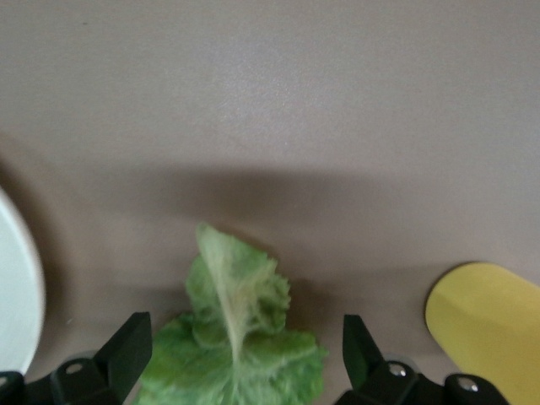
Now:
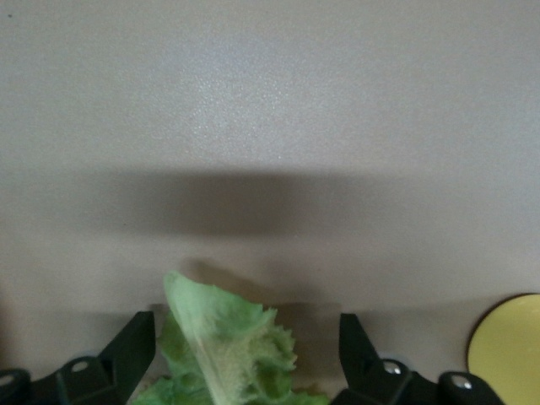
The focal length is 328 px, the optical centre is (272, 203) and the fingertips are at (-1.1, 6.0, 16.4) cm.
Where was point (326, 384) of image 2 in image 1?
[313, 326]
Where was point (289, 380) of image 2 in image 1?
[284, 317]
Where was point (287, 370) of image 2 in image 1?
[282, 309]
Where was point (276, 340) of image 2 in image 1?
[275, 285]
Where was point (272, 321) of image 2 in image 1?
[273, 269]
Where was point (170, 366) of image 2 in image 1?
[192, 301]
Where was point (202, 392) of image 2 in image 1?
[216, 323]
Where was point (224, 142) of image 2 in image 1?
[243, 129]
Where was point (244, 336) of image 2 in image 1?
[252, 277]
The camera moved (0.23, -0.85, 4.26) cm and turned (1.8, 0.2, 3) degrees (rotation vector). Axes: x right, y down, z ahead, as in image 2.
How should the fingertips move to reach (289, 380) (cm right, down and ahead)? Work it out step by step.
Match in image 1: (284, 317)
Lens distortion: small
With the camera's turn undone = (284, 317) rotated by (-1.8, -0.2, -3) degrees = (289, 328)
Shift in y = 328 - 380 = -52 px
Pixels from centre = 328 - 203 = 125 px
Depth = (focal length * move down - pixels from centre * move ahead) / shift = (328 * (-0.85) - 125 * 4.26) / (-52) = (-278.8 - 532.5) / (-52) = -811.3 / (-52) = 15.6 cm
Right of the camera = (x - centre x) * depth / focal length = (289 - 272) * 15.6 / 328 = 0.8 cm
Down from the camera = (y - centre y) * depth / focal length = (380 - 203) * 15.6 / 328 = 8.4 cm
Offset = (right, down, depth) - fingertips = (0.8, 8.4, 15.6) - (-1.1, 6.0, 16.4) = (1.9, 2.4, -0.8) cm
If I closed now, would that point be between the fingertips? no
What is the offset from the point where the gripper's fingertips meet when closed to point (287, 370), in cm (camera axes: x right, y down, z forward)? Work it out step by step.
Match in image 1: (282, 309)
Lens distortion: small
With the camera's turn undone = (282, 309) rotated by (-1.8, -0.2, -3) degrees = (287, 320)
Shift in y = 320 - 370 = -50 px
Pixels from centre = 320 - 203 = 117 px
Depth = (focal length * move down - pixels from centre * move ahead) / shift = (328 * (-0.85) - 117 * 4.26) / (-50) = (-278.8 - 498.42) / (-50) = -777.22 / (-50) = 15.5 cm
Right of the camera = (x - centre x) * depth / focal length = (287 - 272) * 15.5 / 328 = 0.7 cm
Down from the camera = (y - centre y) * depth / focal length = (370 - 203) * 15.5 / 328 = 7.9 cm
Offset = (right, down, depth) - fingertips = (0.7, 7.9, 15.5) - (-1.1, 6.0, 16.4) = (1.8, 1.9, -0.9) cm
If I closed now, would that point be between the fingertips? no
